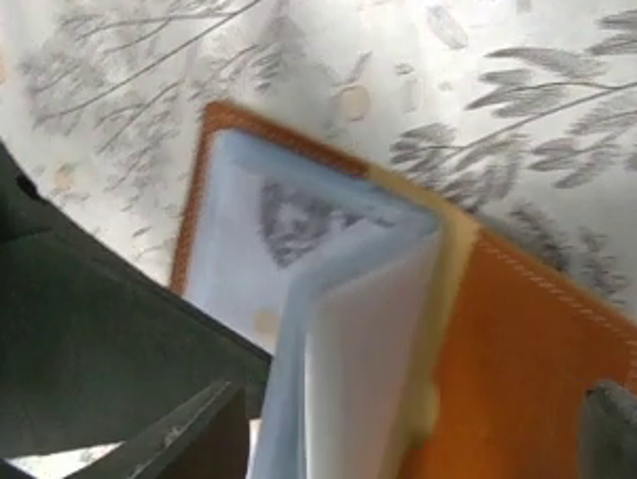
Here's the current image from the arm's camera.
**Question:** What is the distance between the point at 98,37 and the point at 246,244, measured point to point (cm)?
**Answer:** Approx. 10.2 cm.

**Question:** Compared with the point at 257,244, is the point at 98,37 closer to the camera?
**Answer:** Nope.

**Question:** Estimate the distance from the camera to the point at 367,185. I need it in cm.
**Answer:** Approx. 24.2 cm.

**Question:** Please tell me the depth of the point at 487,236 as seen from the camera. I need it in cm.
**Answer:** Approx. 22.3 cm.

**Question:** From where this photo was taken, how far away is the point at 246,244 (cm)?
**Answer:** Approx. 25.6 cm.

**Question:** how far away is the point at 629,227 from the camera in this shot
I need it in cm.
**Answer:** Approx. 20.2 cm.

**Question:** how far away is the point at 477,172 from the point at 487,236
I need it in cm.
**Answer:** Approx. 1.6 cm.

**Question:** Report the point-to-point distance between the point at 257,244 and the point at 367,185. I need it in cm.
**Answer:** Approx. 3.6 cm.

